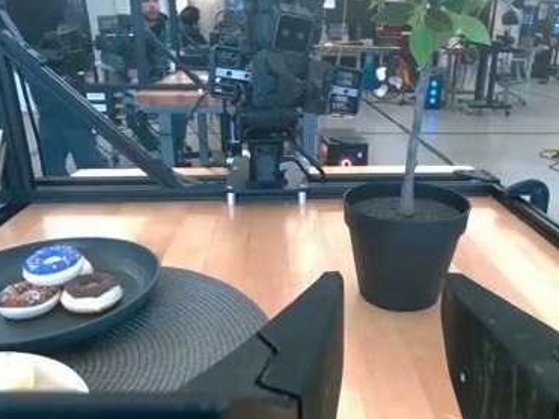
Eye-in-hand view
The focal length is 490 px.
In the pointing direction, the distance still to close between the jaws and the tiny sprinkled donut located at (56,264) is 12.4 inches.
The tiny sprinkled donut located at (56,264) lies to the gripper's left.
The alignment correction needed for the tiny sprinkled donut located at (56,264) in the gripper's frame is 10.9 inches to the left and 5.4 inches down.
